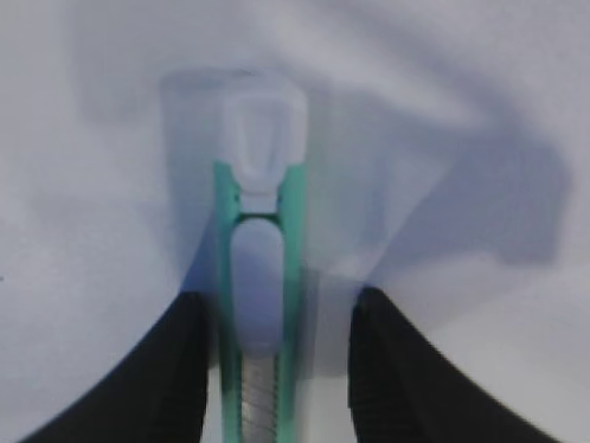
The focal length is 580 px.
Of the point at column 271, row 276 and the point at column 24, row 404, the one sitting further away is the point at column 24, row 404.
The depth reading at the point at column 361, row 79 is 3.9 inches.
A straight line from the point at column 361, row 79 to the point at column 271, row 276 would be 1.4 inches long.
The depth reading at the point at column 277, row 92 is 3.5 inches.
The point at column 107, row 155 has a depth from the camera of 4.0 inches.
